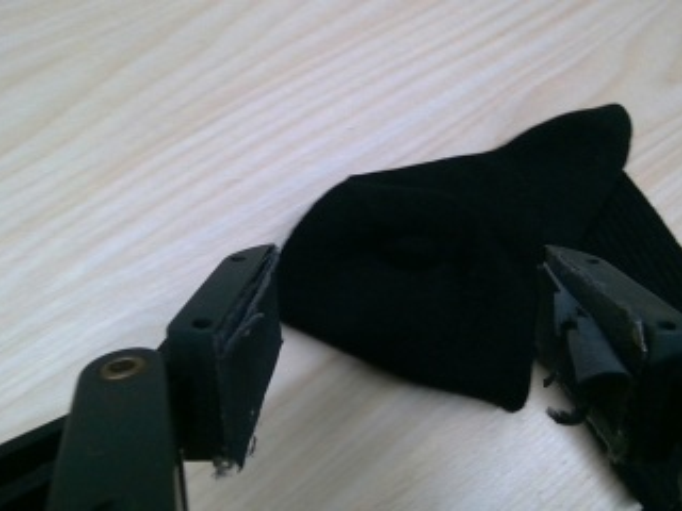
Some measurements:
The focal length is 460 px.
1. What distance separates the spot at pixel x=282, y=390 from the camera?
14.2cm.
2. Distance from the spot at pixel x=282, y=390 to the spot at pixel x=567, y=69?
17.2cm.
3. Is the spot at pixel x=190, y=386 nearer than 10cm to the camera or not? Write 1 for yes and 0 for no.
1
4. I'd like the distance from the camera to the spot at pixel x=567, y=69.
18.9cm.
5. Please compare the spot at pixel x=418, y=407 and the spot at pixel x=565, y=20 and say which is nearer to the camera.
The spot at pixel x=418, y=407.
